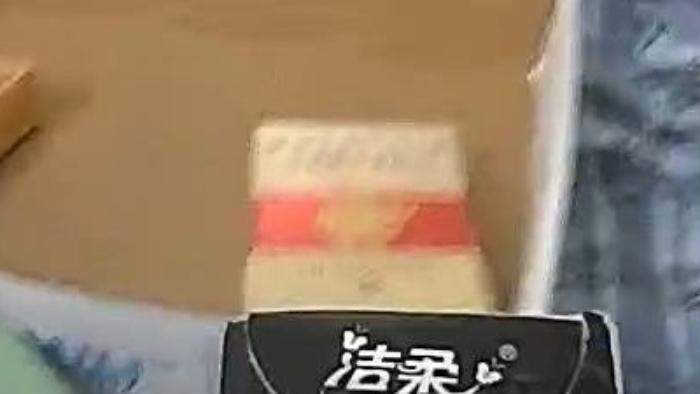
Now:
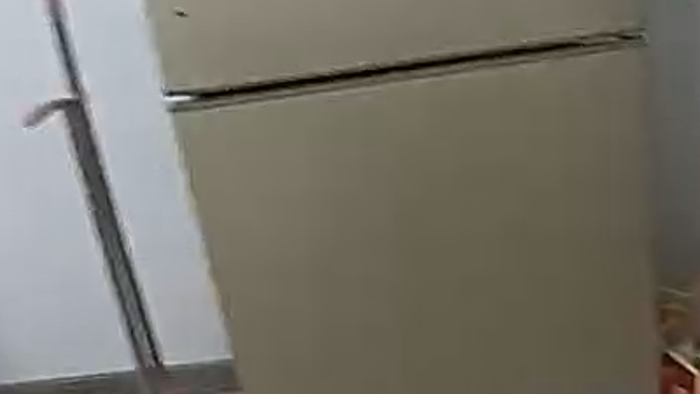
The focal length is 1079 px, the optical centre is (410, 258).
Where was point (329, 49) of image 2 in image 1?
out of view
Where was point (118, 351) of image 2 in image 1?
out of view
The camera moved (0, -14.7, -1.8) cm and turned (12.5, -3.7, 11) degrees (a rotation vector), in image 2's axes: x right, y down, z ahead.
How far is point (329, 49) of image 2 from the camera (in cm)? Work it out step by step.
Same point in image 1: out of view, so can't triangulate
Depth ≈ 112.5 cm
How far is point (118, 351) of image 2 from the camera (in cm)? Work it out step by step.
Same point in image 1: out of view, so can't triangulate
Depth ≈ 187.9 cm
